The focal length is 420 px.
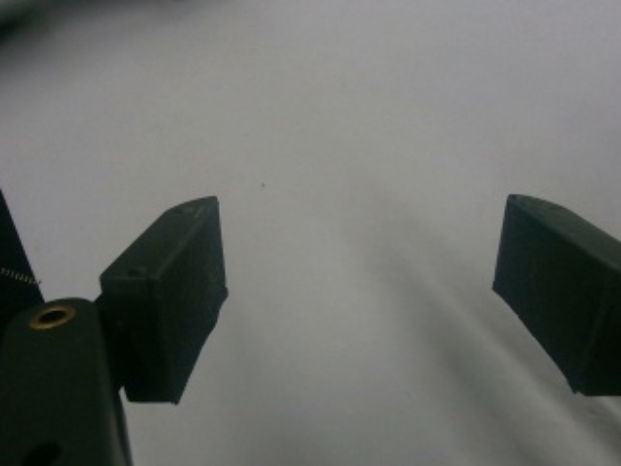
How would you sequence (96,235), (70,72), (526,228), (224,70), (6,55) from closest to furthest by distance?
(526,228)
(96,235)
(224,70)
(70,72)
(6,55)

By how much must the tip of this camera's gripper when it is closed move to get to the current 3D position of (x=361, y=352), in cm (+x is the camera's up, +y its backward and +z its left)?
(-3.4, -3.9, -0.4)

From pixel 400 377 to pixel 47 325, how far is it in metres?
0.11

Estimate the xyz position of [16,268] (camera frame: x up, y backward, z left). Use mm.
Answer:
(-20, -244, 165)

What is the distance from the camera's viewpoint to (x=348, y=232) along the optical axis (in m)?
0.17

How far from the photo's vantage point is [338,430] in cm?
14.3

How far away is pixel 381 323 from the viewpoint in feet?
0.50

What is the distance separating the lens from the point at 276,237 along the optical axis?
0.18 metres

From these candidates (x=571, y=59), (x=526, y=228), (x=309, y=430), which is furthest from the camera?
(x=571, y=59)

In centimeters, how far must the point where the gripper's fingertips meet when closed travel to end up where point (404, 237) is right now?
5.7

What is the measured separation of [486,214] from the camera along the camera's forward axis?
0.16 m

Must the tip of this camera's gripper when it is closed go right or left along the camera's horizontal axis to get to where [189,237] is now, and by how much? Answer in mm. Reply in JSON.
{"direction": "left", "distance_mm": 38}

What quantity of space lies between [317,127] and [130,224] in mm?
102

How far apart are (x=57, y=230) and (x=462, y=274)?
20.0 cm

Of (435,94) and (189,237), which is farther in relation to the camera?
(435,94)

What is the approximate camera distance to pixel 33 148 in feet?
0.84

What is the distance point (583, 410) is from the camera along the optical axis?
12.3cm

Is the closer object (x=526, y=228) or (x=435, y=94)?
(x=526, y=228)

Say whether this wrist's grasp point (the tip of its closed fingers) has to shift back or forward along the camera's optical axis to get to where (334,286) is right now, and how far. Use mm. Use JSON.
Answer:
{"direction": "forward", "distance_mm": 52}

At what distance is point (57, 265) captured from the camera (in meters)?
0.21

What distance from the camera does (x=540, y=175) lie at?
0.16m

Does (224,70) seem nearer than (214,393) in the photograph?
No

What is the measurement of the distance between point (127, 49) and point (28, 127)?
0.08m

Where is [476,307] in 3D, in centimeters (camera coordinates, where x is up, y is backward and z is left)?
(-2.6, -14.5, -5.8)

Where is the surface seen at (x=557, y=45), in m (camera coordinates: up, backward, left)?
(0.082, -0.178, -0.108)

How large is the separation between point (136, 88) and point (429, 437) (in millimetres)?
238

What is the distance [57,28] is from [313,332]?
0.984 feet
